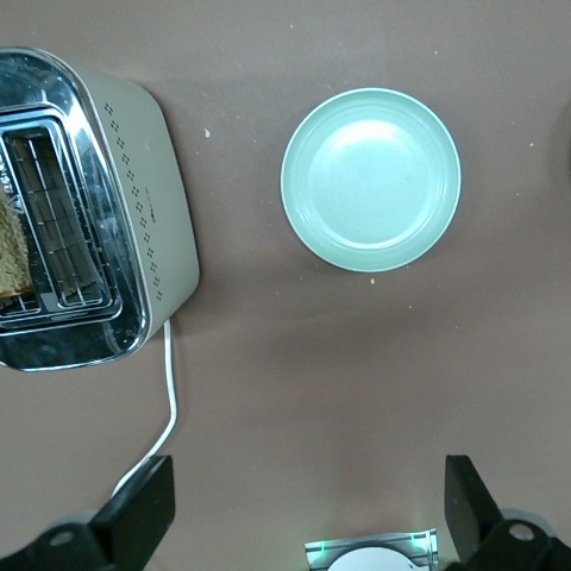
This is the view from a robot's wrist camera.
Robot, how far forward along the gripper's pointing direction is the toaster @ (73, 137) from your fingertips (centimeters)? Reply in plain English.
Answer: Measured along the approach axis, the fingertips are short of the toaster by 18.9 centimetres.
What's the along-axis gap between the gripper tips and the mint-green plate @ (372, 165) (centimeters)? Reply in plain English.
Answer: Along the tool axis, the mint-green plate sits beyond the tool tip by 37.1 centimetres.
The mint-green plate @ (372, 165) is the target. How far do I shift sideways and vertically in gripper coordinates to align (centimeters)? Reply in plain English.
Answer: In the gripper's frame, pointing the fingers straight at the mint-green plate @ (372, 165) calls for a shift of 4.6 centimetres right and 17.1 centimetres up.
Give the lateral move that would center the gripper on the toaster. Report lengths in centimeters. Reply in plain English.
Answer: The side-to-side move that centers the gripper on the toaster is 18.8 centimetres left.
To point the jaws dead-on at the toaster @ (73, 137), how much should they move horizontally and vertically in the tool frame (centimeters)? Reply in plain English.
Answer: In the tool frame, pointing the fingers straight at the toaster @ (73, 137) calls for a shift of 18.8 centimetres left and 16.0 centimetres up.
